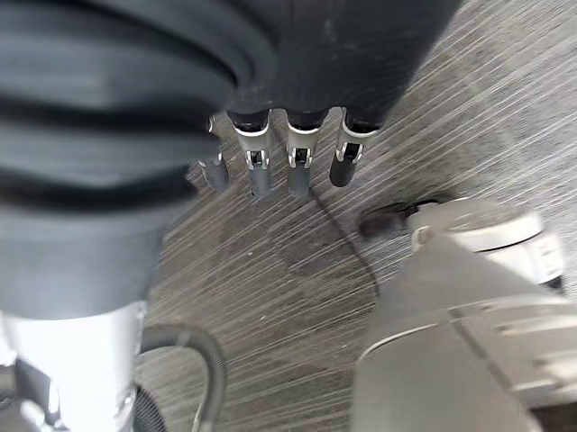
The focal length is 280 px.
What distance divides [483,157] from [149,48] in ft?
2.090

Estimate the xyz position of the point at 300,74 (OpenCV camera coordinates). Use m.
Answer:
(0.007, -0.042, 0.076)

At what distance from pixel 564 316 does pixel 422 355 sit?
0.075 metres

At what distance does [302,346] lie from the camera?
0.732 m

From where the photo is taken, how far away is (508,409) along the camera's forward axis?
110mm

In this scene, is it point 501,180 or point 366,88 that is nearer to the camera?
point 366,88

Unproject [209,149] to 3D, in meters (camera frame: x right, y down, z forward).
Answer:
(-0.016, -0.020, 0.071)

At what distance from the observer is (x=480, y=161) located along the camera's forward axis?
528 mm

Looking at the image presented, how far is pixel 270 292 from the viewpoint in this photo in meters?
0.730

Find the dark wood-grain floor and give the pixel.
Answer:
(270,296)

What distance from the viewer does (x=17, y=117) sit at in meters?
0.045

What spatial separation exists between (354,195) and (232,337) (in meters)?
0.508

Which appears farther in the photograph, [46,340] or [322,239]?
[322,239]

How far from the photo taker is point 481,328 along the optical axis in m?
0.156

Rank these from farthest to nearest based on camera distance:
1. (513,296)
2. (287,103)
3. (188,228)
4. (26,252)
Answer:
(188,228), (513,296), (287,103), (26,252)

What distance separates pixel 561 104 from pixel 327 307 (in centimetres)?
57.7

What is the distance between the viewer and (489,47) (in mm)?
490

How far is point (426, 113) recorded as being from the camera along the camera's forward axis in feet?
1.770
